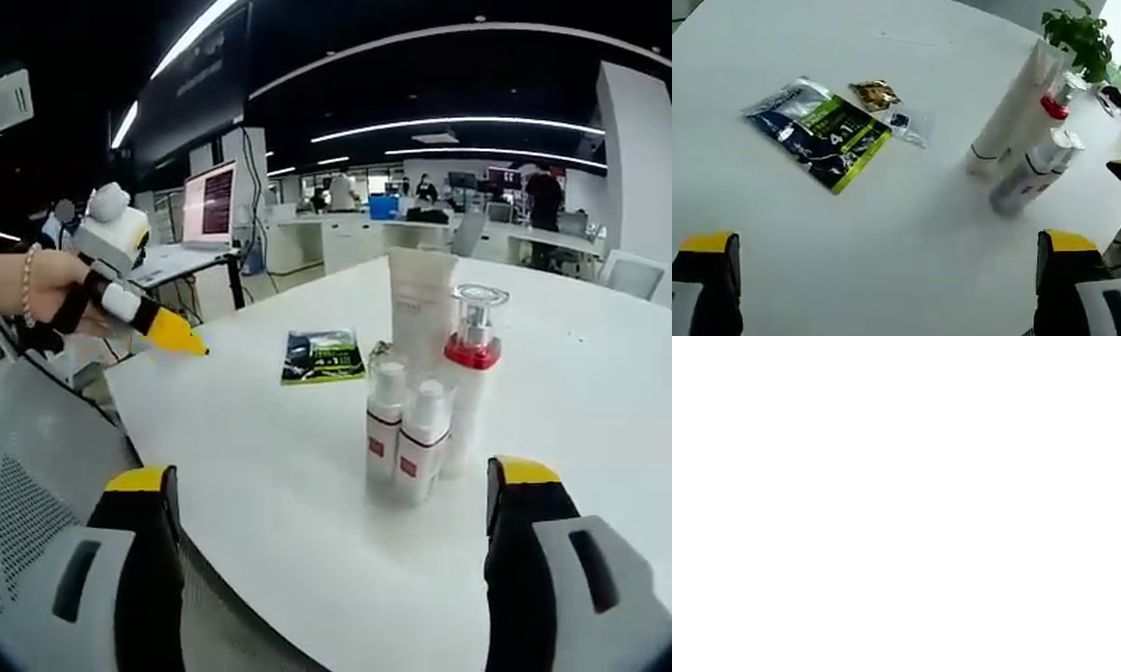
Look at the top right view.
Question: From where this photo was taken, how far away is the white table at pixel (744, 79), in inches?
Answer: 11.6 in

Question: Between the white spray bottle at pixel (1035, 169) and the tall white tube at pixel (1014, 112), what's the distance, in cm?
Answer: 6.5 cm

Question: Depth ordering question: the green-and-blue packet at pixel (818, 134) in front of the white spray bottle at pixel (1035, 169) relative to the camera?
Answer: Nope

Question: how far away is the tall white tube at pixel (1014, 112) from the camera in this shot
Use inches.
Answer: 9.3 in

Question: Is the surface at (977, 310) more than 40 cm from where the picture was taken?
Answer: Nope

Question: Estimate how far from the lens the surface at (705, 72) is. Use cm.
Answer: 27.4 cm

